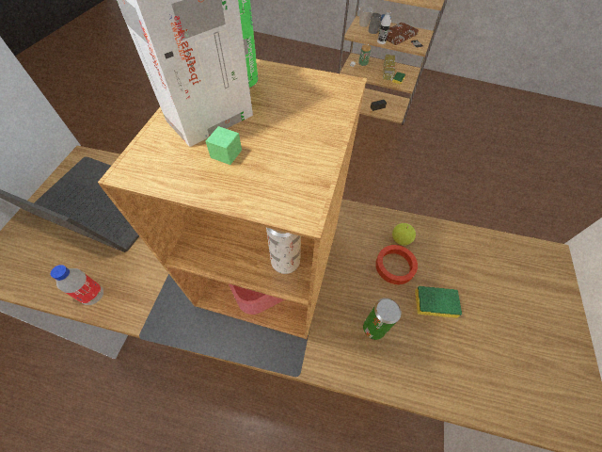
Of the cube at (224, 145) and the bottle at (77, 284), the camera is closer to the cube.
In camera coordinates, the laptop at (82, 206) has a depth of 90.8 centimetres.
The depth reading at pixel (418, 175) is 218.3 centimetres.
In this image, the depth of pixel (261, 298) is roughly 70.3 centimetres.
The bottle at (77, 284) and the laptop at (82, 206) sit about 31.0 centimetres from each other.
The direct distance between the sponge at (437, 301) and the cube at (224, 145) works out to 62.3 centimetres.
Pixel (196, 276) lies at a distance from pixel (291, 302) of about 23.0 centimetres.
